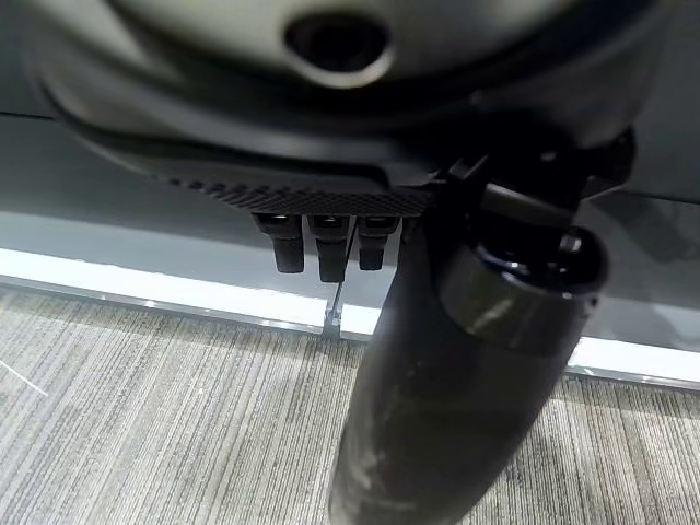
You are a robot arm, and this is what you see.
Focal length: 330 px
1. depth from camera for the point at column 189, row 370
50.8 centimetres
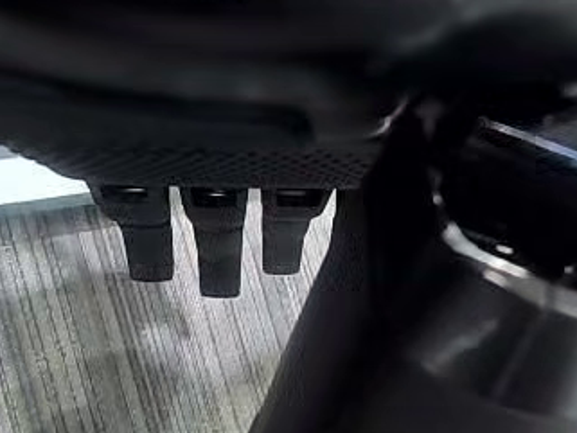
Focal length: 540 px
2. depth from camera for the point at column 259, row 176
7.6 centimetres
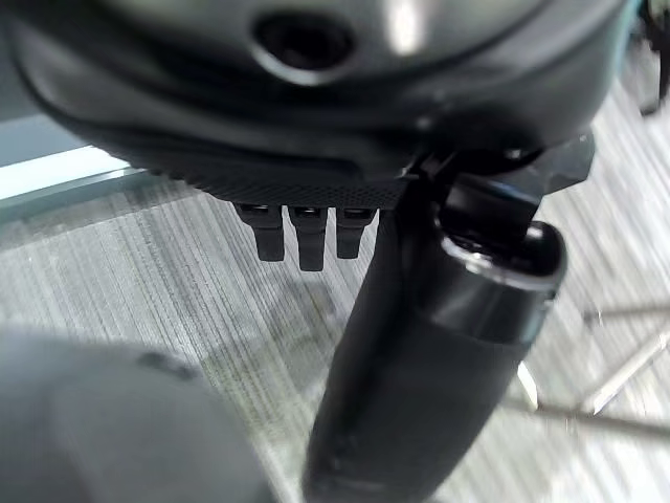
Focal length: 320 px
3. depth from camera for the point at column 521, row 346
6.3 centimetres
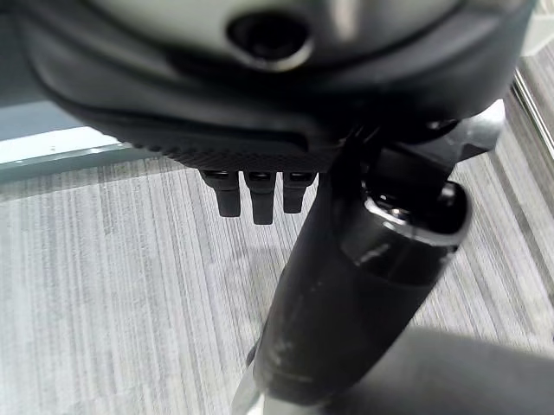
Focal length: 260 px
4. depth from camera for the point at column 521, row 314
61.5 centimetres
